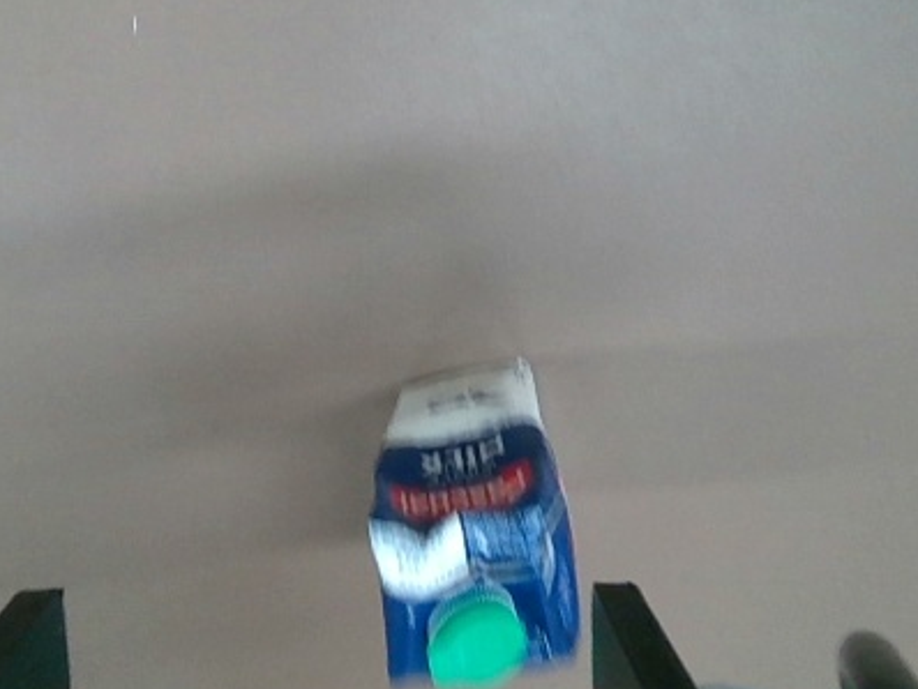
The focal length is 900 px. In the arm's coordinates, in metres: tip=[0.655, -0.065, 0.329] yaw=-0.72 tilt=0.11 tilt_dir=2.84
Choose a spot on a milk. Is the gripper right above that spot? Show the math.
Milk: at (471, 524)
Spot straight below the gripper: (421, 288)
Error right in the picture ≈ 0.026 m
Error up in the picture ≈ -0.056 m
Picture right, in the arm's axes = (cos(yaw), sin(yaw)) = (cos(-0.72), sin(-0.72)) = (0.752, -0.659)
Picture up, in the arm's axes = (-sin(yaw), cos(yaw)) = (0.659, 0.752)
Move = error right × picture right + error up × picture up = 0.026 × (0.752, -0.659) + (-0.056) × (0.659, 0.752) = (-0.017, -0.059) m
New position = tip + move = (0.655, -0.065) + (-0.017, -0.059) = (0.638, -0.124) m
Distance to move = √((-0.017)² + (-0.059)²) = 0.061 m
Lined up (within 0.02 m)? 0.061 ≥ 0.02, so no
